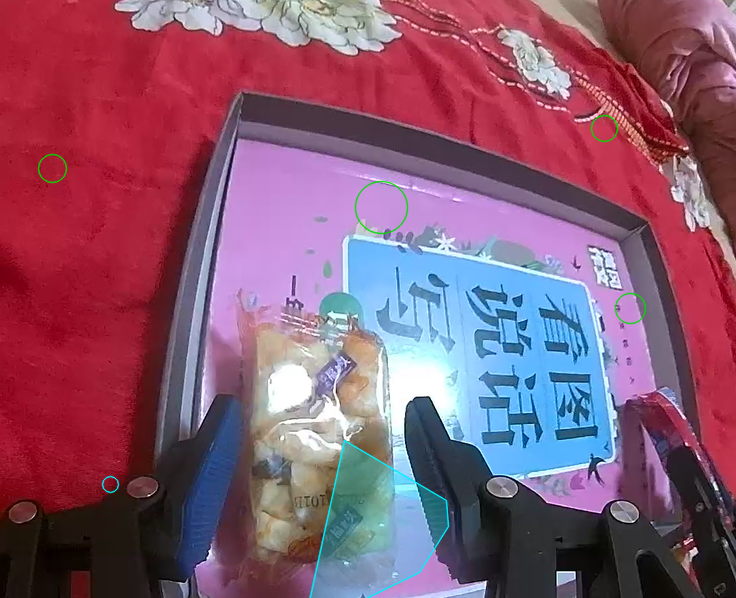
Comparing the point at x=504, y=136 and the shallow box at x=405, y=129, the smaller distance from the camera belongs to the shallow box at x=405, y=129.
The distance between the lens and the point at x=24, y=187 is 13.3 centimetres.
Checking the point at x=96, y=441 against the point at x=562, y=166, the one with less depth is the point at x=96, y=441.
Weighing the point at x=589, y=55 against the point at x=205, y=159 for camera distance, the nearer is the point at x=205, y=159.
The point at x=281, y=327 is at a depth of 13.8 centimetres.
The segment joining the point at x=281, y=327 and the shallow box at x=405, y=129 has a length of 12.8 centimetres.
